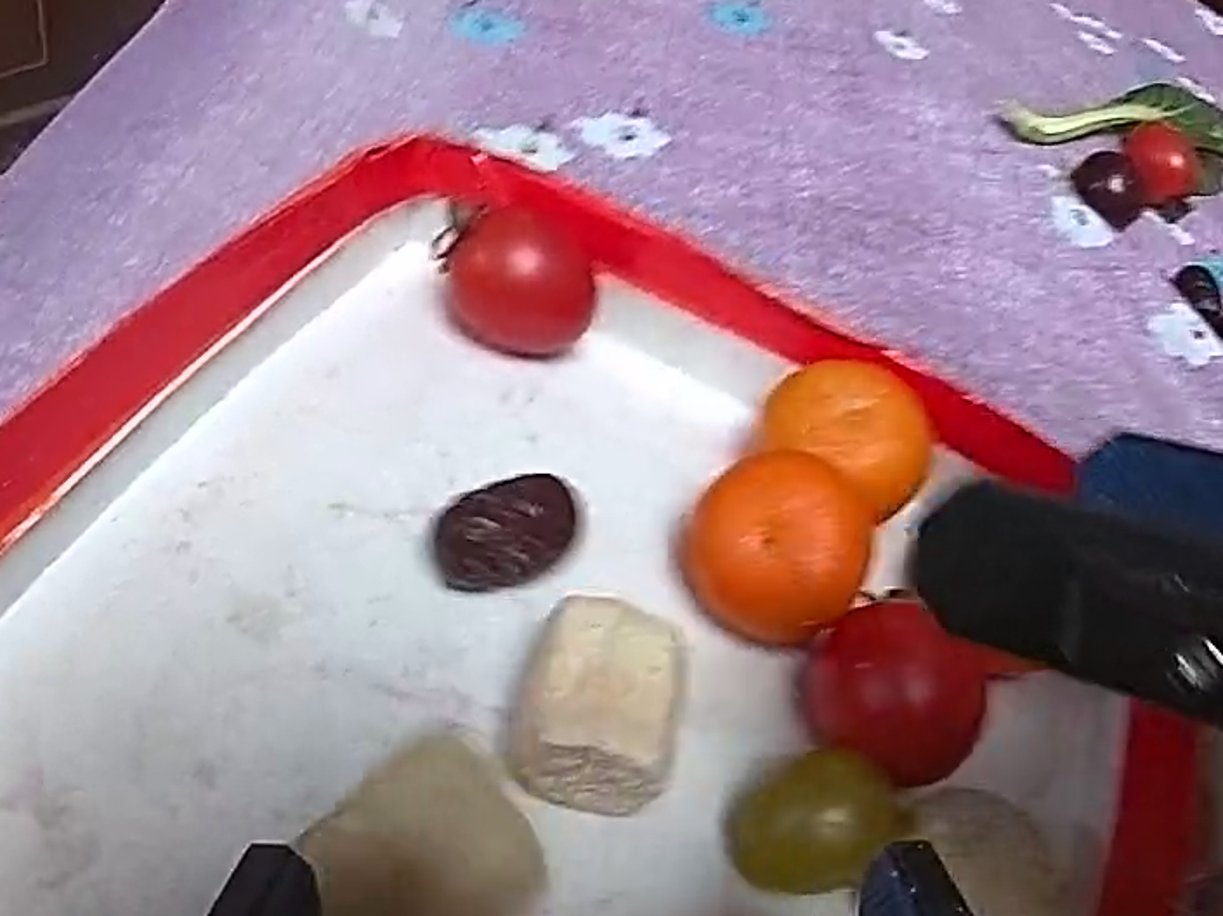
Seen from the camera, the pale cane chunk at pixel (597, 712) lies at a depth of 155mm.
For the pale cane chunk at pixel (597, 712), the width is 23mm.
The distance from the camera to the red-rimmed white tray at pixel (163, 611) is 172mm.
